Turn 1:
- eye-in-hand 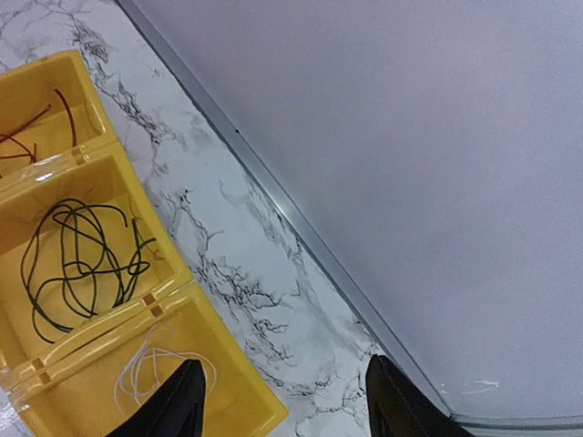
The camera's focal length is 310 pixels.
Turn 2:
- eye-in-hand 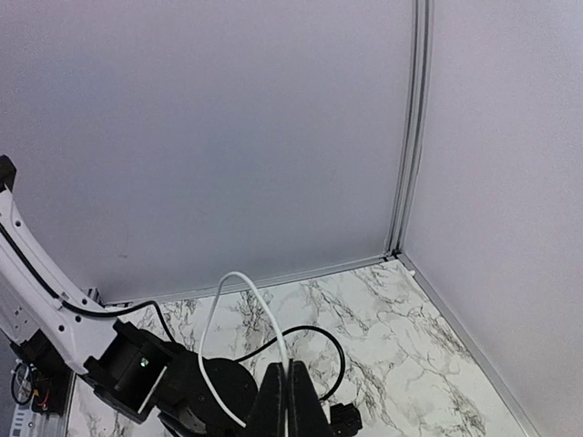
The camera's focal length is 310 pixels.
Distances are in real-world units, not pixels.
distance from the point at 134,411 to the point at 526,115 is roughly 583 millimeters
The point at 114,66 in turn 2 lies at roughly 425 millimeters from the camera.
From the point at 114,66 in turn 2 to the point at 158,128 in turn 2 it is 136 millimeters.
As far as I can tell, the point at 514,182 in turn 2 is 383 millimeters from the camera.
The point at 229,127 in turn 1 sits 374 millimeters from the camera.
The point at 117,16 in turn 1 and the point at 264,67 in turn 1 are 265 millimeters apart.
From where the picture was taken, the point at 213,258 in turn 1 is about 296 millimeters away.
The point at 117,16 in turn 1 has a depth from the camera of 347 millimeters.
